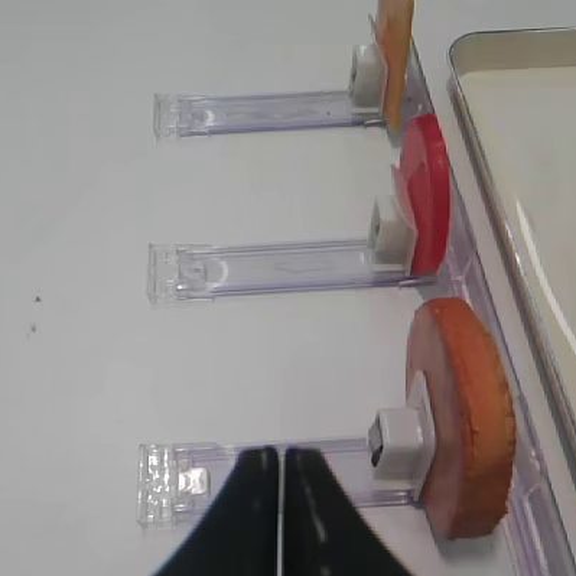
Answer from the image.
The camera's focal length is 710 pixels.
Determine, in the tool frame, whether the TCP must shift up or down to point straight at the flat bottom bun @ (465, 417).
The gripper should go down.
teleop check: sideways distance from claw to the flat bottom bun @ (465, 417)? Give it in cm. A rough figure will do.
Just about 7 centimetres to the right.
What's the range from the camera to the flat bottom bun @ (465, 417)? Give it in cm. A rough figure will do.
Its depth is about 25 centimetres.
